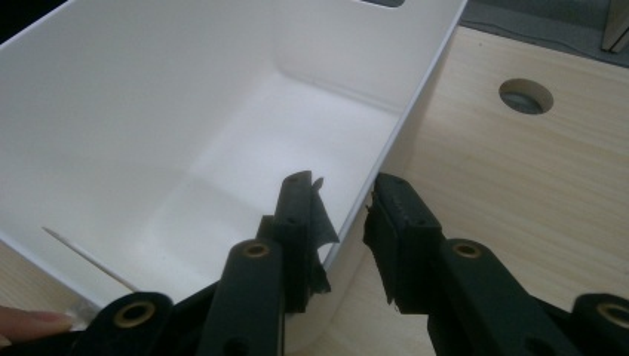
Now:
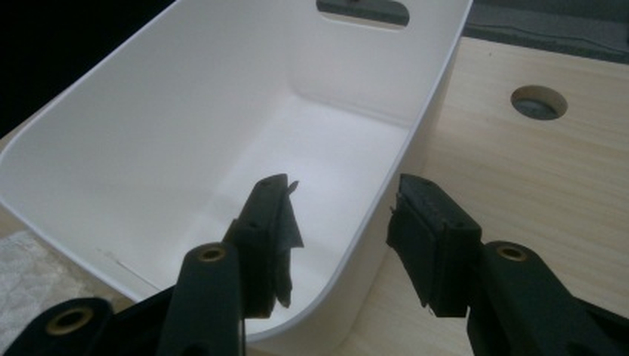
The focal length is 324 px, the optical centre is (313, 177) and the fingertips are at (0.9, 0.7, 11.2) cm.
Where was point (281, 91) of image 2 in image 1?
[264, 67]
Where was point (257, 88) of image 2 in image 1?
[239, 62]
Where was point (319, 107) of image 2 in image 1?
[305, 87]
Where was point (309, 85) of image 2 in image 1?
[295, 62]
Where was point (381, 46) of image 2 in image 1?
[375, 26]
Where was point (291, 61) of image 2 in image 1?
[277, 35]
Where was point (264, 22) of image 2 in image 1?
out of view
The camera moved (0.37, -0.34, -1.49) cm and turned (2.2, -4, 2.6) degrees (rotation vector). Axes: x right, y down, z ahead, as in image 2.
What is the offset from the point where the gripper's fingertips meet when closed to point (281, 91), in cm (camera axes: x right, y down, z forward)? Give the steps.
Same point in image 1: (264, 67)
Lens distortion: small
Without the rotation = (264, 67) rotated by (-2.2, 4, -2.6) degrees = (283, 83)
Disparity in y = 83 − 91 = -8 px, too small to triangulate
Estimated depth ≈ 35.6 cm
Right of the camera ≈ -3.6 cm
Down from the camera ≈ -9.6 cm
Offset = (right, down, depth) − fingertips = (-3.6, -9.6, 35.6) − (0.9, 0.7, 11.2) = (-4.5, -10.3, 24.4) cm
Between the fingers? no
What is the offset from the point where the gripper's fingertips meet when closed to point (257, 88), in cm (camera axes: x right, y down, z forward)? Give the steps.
Same point in image 1: (239, 62)
Lens distortion: small
Without the rotation = (239, 62) rotated by (-2.2, 4, -2.6) degrees = (259, 80)
Disparity in y = 80 − 88 = -8 px, too small to triangulate
Estimated depth ≈ 32.2 cm
Right of the camera ≈ -5.7 cm
Down from the camera ≈ -9.0 cm
Offset = (right, down, depth) − fingertips = (-5.7, -9.0, 32.2) − (0.9, 0.7, 11.2) = (-6.6, -9.7, 21.0) cm
Between the fingers? no
